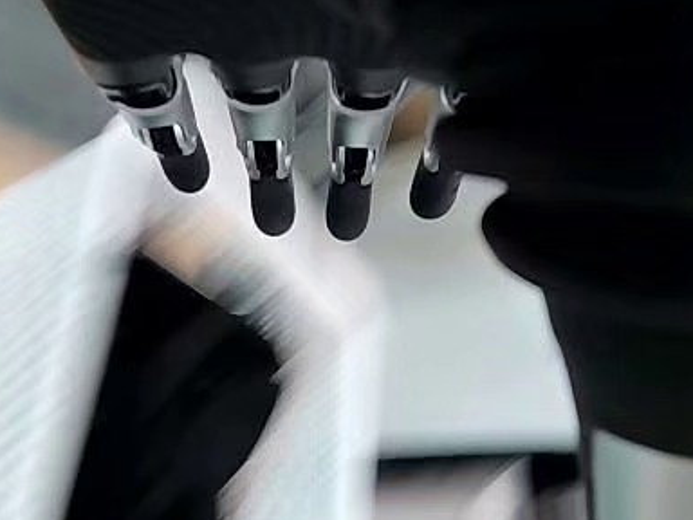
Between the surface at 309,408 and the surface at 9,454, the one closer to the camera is the surface at 9,454.
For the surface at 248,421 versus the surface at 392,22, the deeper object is the surface at 248,421.
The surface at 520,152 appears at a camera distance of 63 millimeters.
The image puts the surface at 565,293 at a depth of 66 millimeters.
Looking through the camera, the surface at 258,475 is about 327 millimeters away.
